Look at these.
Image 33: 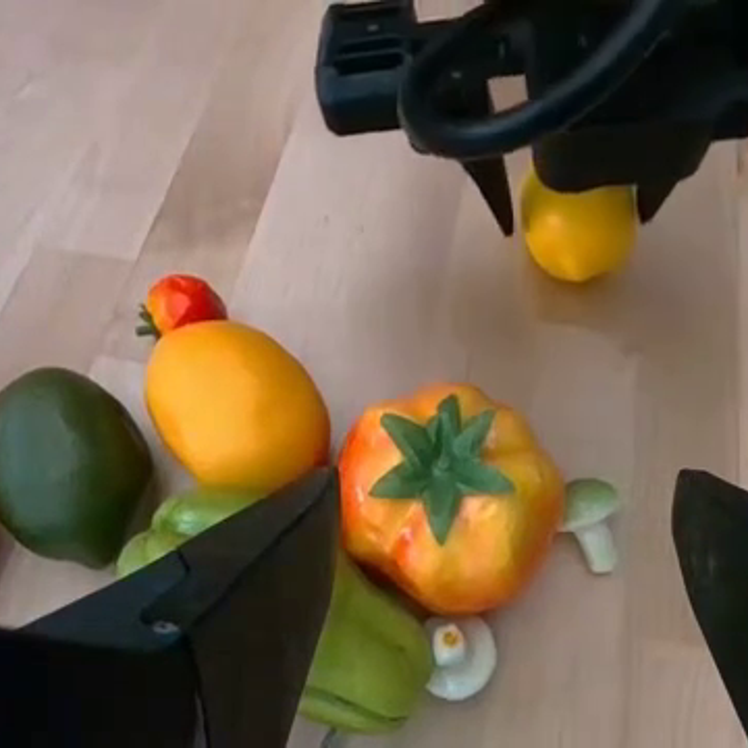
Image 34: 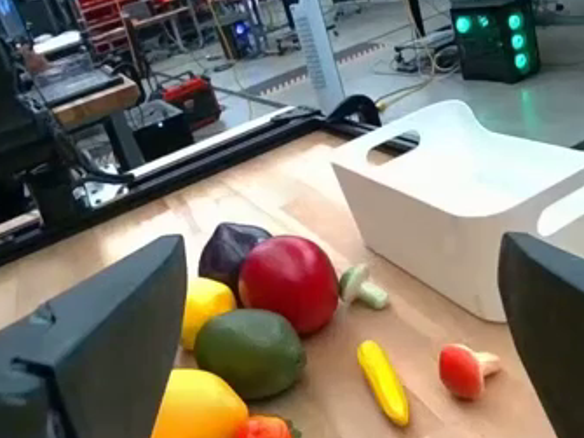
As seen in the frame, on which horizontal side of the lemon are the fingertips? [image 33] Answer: left
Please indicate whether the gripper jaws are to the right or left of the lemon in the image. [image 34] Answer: right
